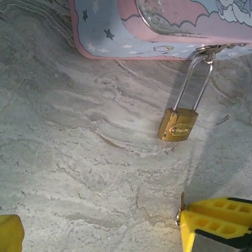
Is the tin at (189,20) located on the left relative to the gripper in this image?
No
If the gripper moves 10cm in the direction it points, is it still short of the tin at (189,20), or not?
No
